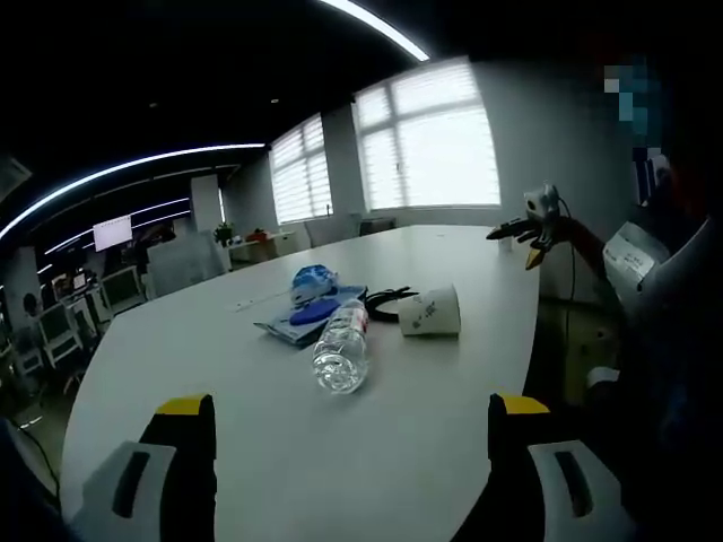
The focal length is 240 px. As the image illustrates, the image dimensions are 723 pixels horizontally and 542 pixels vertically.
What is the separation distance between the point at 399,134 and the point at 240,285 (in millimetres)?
2623

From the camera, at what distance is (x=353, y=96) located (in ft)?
8.472

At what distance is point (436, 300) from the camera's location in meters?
0.310

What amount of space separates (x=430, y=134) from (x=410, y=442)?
2.812 m

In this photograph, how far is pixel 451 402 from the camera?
21.4cm

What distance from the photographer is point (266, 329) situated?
396mm

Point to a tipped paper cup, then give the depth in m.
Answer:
[429, 312], 0.310 m

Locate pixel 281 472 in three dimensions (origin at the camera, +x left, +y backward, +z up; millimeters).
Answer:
(66, -156, -163)

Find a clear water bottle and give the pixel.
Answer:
[342,346]

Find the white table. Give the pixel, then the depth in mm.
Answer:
(282, 452), 179 mm

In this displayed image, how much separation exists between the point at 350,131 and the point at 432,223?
172.9 cm

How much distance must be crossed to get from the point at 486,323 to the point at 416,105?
111.86 inches

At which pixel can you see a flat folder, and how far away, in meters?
(296, 323), 0.402 meters

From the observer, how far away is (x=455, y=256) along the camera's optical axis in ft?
2.578

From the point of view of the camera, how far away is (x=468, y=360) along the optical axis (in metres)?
0.271

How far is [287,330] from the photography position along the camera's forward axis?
37.5cm

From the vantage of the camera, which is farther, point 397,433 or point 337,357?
point 337,357

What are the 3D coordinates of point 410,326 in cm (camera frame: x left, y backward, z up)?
(-7.4, -32.2, -5.5)

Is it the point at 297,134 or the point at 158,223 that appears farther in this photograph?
the point at 158,223

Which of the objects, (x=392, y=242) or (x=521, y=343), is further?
(x=392, y=242)

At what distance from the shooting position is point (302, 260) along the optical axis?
3.488 ft
